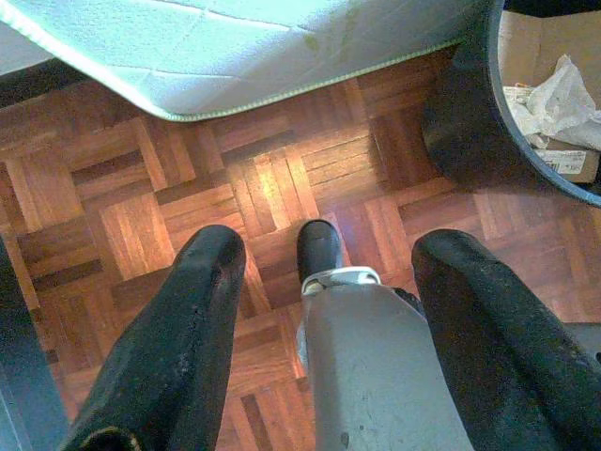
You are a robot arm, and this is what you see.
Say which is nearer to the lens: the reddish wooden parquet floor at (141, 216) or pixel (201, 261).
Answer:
pixel (201, 261)
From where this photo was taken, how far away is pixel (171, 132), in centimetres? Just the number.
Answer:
62.6
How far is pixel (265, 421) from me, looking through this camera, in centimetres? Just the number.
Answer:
65.6
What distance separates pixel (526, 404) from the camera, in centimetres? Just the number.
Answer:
5.8
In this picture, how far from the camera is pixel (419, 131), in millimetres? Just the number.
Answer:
621
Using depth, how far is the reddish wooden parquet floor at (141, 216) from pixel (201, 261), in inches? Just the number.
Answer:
24.1
